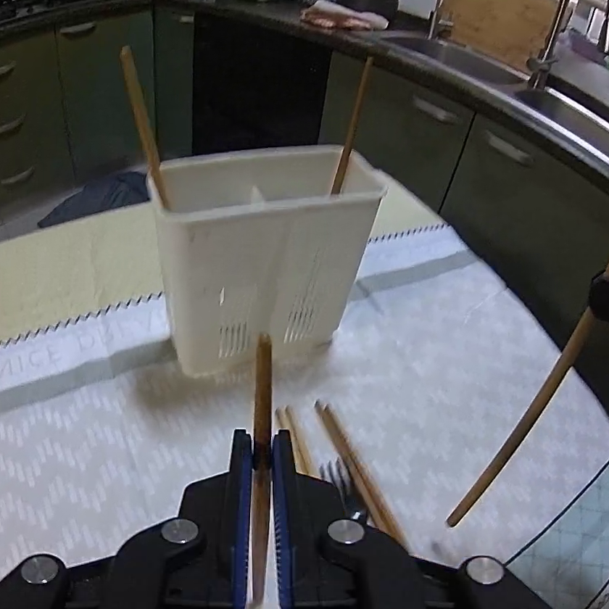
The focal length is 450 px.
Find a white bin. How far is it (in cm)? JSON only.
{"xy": [257, 251], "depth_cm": 26.8}
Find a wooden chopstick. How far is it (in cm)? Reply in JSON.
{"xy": [341, 166], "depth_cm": 29.6}
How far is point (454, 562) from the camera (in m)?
0.271
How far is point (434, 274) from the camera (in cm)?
46.3
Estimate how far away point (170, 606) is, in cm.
6.6
